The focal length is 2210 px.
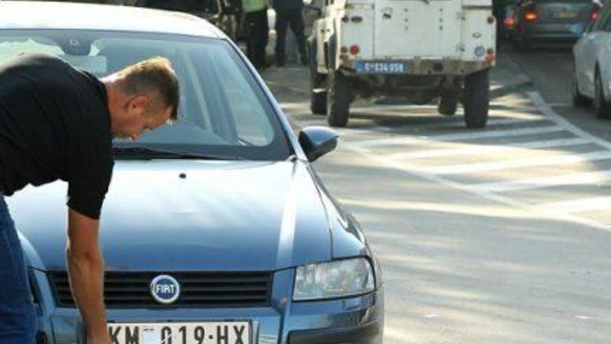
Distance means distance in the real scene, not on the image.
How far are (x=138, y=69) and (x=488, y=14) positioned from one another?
2120 cm

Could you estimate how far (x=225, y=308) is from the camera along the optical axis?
6.87 m

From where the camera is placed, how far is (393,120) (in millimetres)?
28931

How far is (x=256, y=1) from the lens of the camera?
4068cm

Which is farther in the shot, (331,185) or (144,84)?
(331,185)

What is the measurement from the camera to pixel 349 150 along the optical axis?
77.3 feet

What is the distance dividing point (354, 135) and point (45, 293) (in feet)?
63.4

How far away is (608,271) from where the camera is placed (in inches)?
523

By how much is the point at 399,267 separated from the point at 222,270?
6359 millimetres

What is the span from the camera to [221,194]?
750 cm

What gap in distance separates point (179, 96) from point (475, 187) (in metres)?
12.7

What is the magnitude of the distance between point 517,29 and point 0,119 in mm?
38647

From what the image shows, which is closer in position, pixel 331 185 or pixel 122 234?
pixel 122 234

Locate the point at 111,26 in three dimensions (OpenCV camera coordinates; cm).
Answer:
(-75, -56, 856)

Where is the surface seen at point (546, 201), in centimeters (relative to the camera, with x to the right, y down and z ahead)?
(196, 24, 1803)

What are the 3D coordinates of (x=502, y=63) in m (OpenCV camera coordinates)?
(3.58, -1.98, 40.24)

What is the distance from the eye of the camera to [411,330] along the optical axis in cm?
1057

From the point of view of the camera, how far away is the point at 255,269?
22.8 ft

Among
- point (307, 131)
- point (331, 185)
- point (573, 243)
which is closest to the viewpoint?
point (307, 131)

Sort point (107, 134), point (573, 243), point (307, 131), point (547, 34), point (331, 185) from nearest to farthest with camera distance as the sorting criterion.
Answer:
point (107, 134), point (307, 131), point (573, 243), point (331, 185), point (547, 34)

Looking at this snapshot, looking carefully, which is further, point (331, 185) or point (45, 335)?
point (331, 185)

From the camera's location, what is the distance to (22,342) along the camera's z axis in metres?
6.30

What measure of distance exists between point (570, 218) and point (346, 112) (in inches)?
440
